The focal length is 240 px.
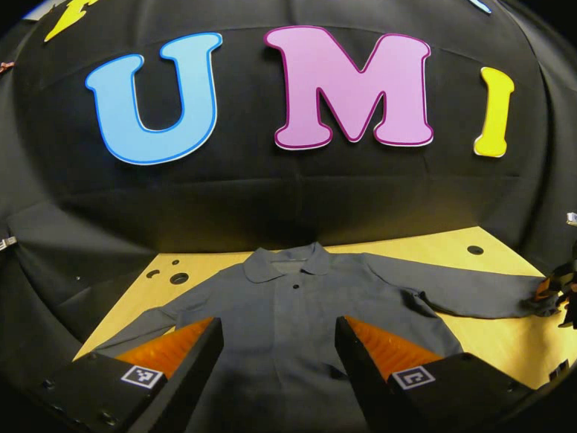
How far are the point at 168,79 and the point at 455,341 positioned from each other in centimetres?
73.5

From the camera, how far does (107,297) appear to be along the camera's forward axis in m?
0.575

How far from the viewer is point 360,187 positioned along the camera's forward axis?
503 mm

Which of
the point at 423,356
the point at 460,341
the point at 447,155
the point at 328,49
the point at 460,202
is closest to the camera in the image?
the point at 423,356

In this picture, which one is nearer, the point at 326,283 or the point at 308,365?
the point at 308,365

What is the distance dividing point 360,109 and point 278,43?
0.687 ft

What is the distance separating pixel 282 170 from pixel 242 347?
0.388 metres

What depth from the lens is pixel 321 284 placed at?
1.636ft

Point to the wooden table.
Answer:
(497, 344)

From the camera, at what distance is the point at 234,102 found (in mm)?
388

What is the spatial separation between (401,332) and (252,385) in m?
0.262

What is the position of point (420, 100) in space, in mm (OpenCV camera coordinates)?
(267, -263, 369)

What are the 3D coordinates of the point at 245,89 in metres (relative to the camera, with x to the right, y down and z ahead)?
(-0.077, -0.265, 0.375)

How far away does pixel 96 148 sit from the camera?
16.00 inches

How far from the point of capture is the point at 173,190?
1.626 feet

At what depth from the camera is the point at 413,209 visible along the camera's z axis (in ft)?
1.788

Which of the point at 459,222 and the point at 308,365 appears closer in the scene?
the point at 308,365

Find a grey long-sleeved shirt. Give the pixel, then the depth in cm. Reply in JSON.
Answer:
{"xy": [282, 315], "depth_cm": 41.4}

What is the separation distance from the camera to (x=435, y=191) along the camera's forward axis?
51.1 cm
